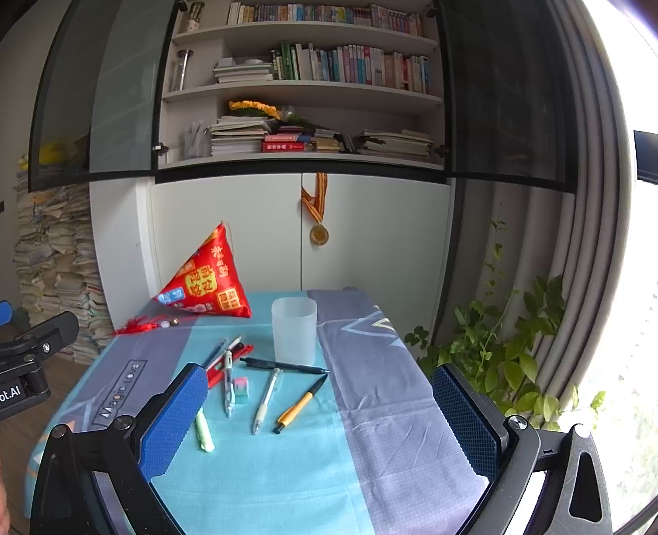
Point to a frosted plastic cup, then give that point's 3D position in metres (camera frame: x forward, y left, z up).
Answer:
[293, 335], at (0.384, 0.052, -0.098)

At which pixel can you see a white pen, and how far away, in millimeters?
[265, 400], 322 millimeters

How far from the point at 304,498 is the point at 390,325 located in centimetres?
39.1

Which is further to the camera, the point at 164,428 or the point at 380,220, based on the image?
the point at 380,220

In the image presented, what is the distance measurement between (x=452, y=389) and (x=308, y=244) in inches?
31.55

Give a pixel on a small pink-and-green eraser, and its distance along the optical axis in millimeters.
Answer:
(240,389), 331 millimeters

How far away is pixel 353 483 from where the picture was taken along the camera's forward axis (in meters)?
0.212

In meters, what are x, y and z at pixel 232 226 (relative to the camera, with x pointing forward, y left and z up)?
(0.818, 0.307, 0.135)

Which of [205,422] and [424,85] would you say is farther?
[424,85]

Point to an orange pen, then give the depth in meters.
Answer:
(302, 403), 0.319 meters

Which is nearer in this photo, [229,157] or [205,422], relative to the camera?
[205,422]

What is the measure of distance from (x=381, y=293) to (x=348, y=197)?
1.171 feet

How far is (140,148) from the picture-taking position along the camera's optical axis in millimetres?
645

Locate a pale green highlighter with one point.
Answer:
(203,429)

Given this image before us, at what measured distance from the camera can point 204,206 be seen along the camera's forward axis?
0.785 m

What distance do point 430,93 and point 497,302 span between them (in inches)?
32.58

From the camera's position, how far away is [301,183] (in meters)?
0.807

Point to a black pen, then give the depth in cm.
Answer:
(284, 366), 39.0 cm

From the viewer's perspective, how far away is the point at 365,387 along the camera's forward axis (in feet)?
1.192

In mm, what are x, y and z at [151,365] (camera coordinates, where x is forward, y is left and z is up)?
(361, 298, -160)

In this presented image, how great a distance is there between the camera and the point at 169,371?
1.175 ft

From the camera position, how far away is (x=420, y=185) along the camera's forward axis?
0.852m

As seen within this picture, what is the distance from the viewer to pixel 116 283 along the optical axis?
75.7cm
